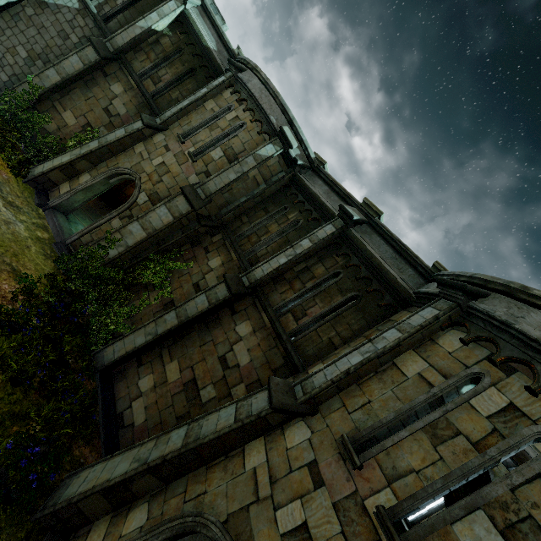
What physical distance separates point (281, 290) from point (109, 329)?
622 centimetres

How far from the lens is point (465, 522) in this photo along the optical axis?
11.2ft

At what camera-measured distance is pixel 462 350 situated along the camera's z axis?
491 centimetres

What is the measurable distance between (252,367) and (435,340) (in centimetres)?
484

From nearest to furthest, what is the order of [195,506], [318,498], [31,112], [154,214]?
[318,498]
[195,506]
[154,214]
[31,112]

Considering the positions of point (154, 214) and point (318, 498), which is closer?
point (318, 498)

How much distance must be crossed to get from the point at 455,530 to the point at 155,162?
12862 mm

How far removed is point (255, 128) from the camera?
35.6 feet

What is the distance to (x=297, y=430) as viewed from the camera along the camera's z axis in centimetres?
529

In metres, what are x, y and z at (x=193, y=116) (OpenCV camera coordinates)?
(-3.28, -6.54, 11.46)

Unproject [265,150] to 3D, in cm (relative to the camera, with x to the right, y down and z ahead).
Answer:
(-22, -472, 1060)

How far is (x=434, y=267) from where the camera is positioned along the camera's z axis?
748 centimetres

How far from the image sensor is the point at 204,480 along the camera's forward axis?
5273 millimetres

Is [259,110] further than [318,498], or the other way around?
[259,110]

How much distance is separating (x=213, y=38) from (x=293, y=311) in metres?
13.2

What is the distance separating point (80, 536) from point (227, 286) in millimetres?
6372

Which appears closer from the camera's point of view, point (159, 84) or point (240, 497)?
point (240, 497)

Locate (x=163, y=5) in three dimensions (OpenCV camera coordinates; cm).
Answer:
(-472, -1169, 1193)

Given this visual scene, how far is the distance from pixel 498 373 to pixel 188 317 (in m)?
7.69

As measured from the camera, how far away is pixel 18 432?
19.2 ft

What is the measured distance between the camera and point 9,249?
834cm

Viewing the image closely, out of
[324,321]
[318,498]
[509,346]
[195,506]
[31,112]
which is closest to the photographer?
[318,498]

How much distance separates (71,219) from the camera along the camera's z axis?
1233 centimetres
